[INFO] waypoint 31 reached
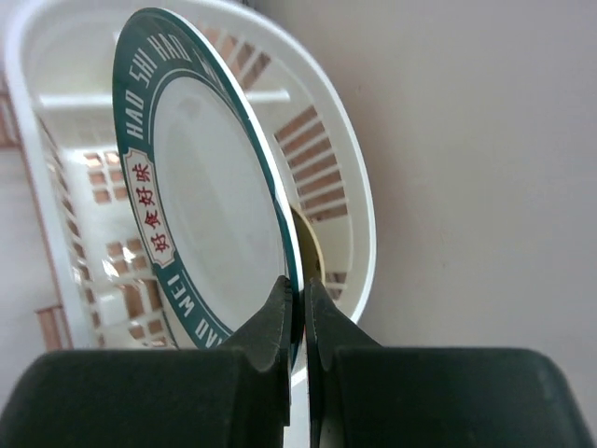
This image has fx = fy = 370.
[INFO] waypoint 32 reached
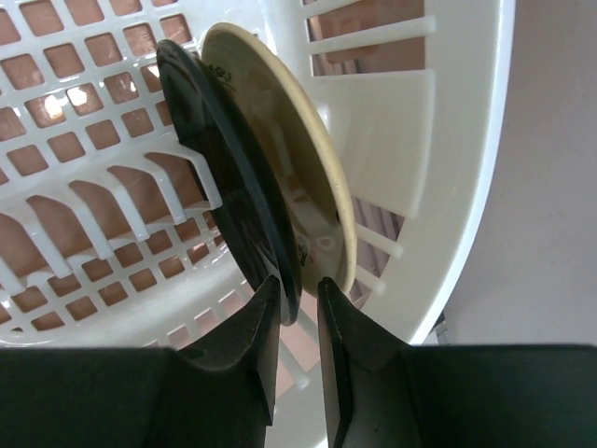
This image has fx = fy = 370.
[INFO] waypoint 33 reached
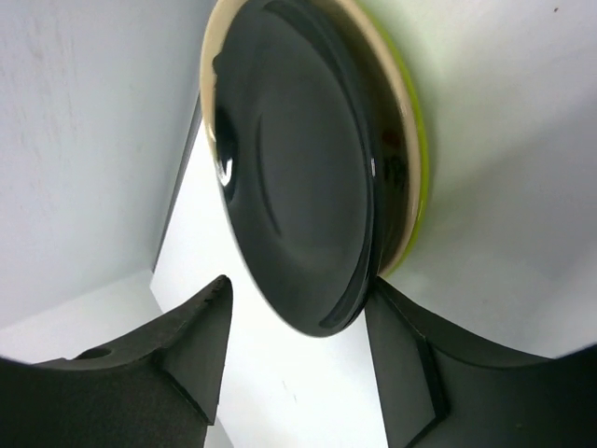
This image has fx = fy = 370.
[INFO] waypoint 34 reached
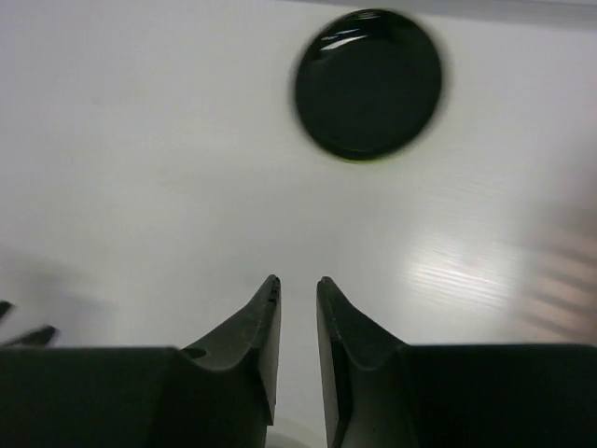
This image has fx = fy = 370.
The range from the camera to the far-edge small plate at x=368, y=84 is 35cm.
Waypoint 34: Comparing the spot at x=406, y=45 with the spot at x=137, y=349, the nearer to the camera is the spot at x=137, y=349.
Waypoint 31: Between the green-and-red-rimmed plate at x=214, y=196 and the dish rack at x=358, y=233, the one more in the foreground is the green-and-red-rimmed plate.
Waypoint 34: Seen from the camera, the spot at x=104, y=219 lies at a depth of 44cm.
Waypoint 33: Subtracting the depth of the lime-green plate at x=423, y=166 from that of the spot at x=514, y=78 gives -2cm.
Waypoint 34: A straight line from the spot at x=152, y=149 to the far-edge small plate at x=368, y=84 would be 25cm long.
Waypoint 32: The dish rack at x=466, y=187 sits 16cm from the camera.
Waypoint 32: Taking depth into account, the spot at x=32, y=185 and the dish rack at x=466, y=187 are 24cm apart.
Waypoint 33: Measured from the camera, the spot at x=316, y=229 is 16cm away.
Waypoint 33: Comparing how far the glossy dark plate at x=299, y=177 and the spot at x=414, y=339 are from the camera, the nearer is the spot at x=414, y=339.
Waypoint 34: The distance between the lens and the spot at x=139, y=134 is 43cm.
